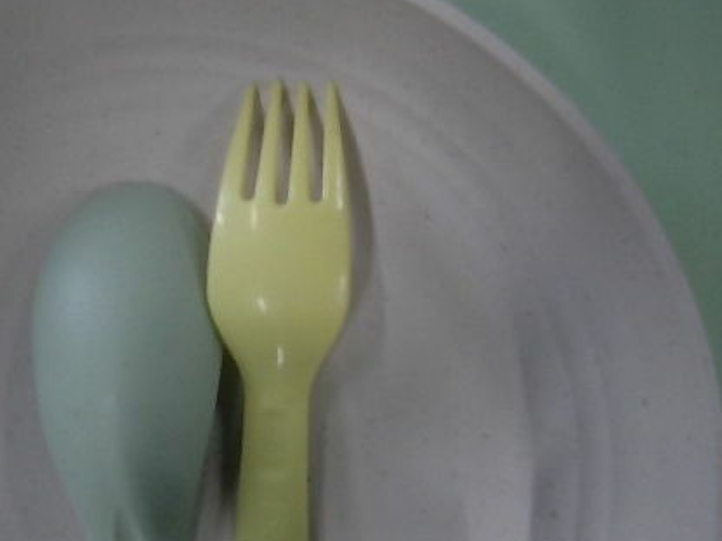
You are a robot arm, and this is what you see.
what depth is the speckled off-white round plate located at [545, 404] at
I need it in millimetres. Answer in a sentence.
The camera is separated from the speckled off-white round plate located at [545, 404] by 163 mm.
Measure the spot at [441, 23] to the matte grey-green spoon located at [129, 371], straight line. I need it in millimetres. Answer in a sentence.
The estimated distance from the matte grey-green spoon located at [129, 371] to the spot at [441, 23] is 82 mm.
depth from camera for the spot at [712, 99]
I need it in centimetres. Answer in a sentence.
Looking through the camera, the spot at [712, 99] is about 16 cm away.
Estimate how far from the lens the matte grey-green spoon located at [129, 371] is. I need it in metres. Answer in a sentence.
The distance from the camera to the matte grey-green spoon located at [129, 371] is 0.15 m.
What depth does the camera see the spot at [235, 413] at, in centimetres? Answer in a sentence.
From the lens, the spot at [235, 413] is about 16 cm away.
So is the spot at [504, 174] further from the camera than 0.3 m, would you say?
no
